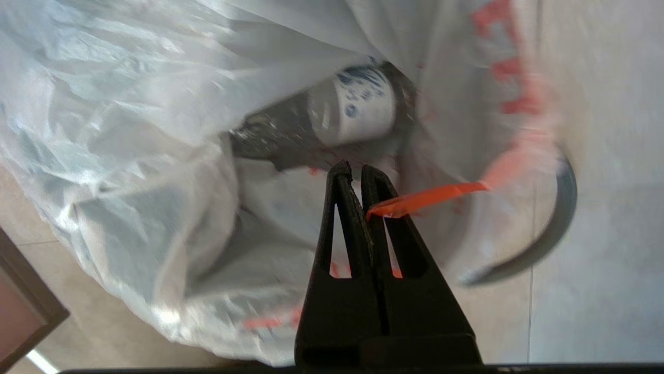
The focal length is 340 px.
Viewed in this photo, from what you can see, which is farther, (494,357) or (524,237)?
(494,357)

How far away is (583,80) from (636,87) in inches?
2.01

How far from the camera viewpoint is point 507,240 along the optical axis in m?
0.450

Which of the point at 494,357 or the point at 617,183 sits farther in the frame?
the point at 494,357

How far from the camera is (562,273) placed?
0.453 metres

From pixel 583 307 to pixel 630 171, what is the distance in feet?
0.702

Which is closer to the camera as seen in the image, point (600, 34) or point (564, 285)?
point (600, 34)

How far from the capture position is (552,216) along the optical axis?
41.9 cm

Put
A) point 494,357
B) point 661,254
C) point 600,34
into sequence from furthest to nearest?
point 494,357 → point 661,254 → point 600,34

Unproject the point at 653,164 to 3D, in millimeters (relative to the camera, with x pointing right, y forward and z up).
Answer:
(360, 366, 27)

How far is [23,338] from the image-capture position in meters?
0.663

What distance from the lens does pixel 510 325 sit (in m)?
0.512

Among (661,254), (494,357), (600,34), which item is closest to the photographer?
(600,34)

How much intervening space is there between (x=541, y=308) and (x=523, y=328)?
0.047 metres

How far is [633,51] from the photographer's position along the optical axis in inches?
12.68

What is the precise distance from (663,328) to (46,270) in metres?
1.080

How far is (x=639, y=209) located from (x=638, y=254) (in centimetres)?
6.8

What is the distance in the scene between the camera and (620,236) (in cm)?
41.2

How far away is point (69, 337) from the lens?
78.8 cm

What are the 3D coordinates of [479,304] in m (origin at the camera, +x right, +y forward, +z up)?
(0.225, 0.507, -0.177)

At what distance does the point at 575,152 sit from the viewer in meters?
0.378

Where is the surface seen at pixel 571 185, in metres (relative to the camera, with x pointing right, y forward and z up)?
(0.287, 0.394, 0.003)

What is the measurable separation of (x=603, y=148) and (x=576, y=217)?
9.2 centimetres
